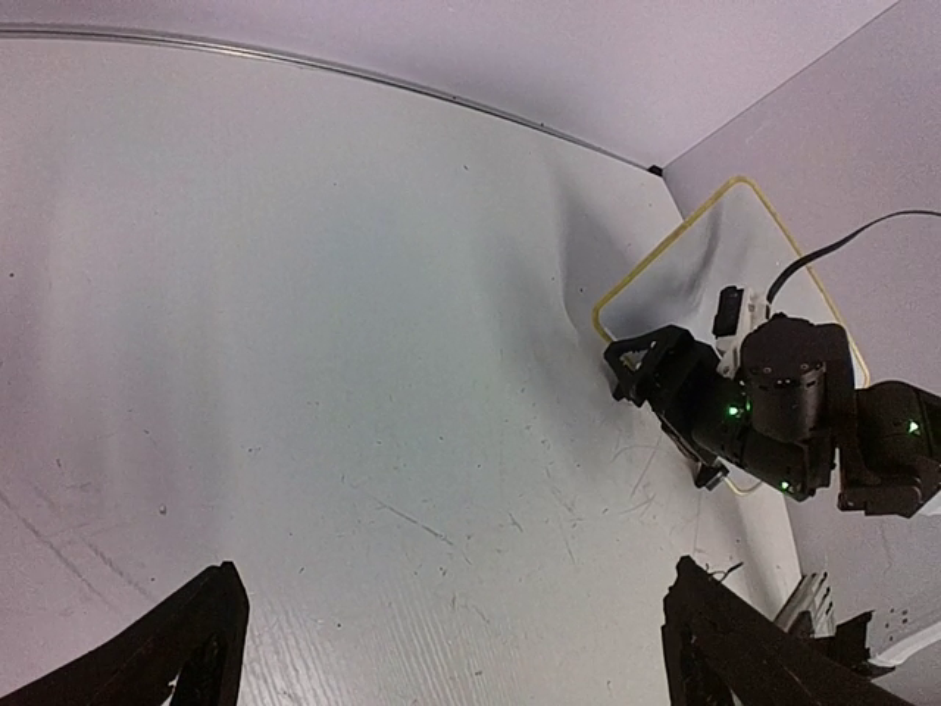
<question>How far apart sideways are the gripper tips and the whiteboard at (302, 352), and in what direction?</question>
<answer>left 10.1 cm</answer>
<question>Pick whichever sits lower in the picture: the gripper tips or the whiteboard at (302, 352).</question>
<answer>the gripper tips</answer>
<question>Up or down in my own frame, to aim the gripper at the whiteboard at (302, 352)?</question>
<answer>down</answer>
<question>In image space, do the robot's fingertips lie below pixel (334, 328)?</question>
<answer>yes</answer>
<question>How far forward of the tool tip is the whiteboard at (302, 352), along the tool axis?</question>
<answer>approximately 21.5 cm</answer>
